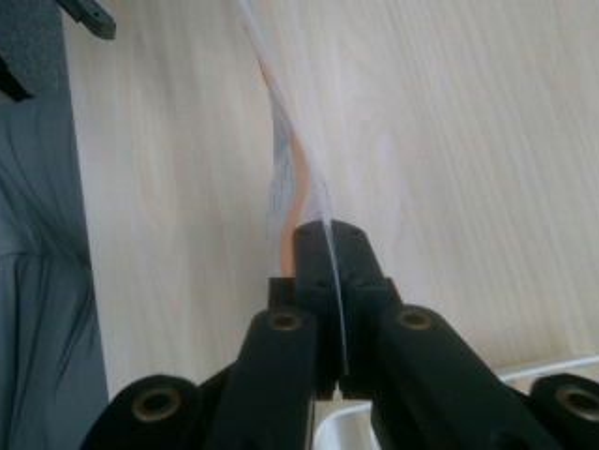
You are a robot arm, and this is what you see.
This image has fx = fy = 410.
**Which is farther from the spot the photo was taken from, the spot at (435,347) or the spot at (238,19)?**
The spot at (238,19) is the farther one.

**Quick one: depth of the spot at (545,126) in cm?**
35.5 cm from the camera.

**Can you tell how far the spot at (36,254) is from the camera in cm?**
Somewhere near 36.3 cm.

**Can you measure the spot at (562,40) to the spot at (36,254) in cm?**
That's roughly 51.6 cm.

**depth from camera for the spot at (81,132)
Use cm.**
Its depth is about 33.9 cm.

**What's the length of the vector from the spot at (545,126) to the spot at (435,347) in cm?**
Roughly 36.3 cm.

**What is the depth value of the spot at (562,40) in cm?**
Somewhere near 37.2 cm.

